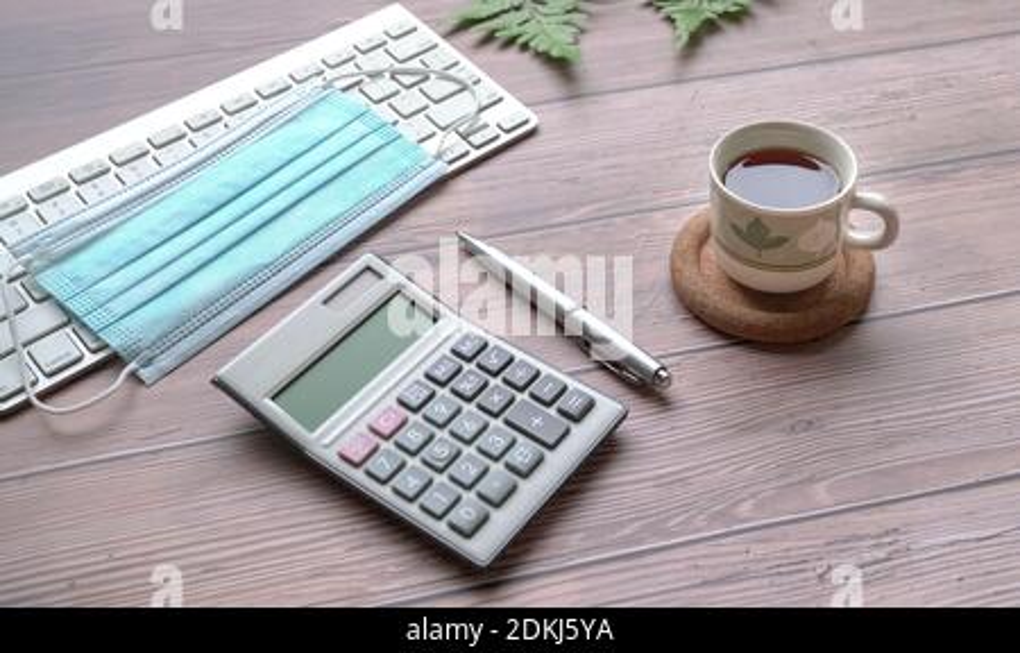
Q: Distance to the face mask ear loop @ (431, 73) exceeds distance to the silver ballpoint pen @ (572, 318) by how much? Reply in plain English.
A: Along the viewing axis, the face mask ear loop @ (431, 73) lies beyond the silver ballpoint pen @ (572, 318) by 13.1 cm.
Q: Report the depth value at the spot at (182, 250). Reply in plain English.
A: The estimated depth of the spot at (182, 250) from the camera is 90.9 cm.
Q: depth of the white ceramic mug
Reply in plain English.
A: Along the camera's viewing axis, the white ceramic mug is 83.6 cm out.
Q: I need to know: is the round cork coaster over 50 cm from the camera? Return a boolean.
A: true
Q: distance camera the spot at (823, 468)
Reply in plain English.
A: From where the picture was taken, the spot at (823, 468) is about 81.0 cm away.
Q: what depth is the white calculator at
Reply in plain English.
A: From where the picture was taken, the white calculator is about 82.9 cm away.
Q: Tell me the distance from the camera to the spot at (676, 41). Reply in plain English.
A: By my estimate, the spot at (676, 41) is 101.6 cm from the camera.
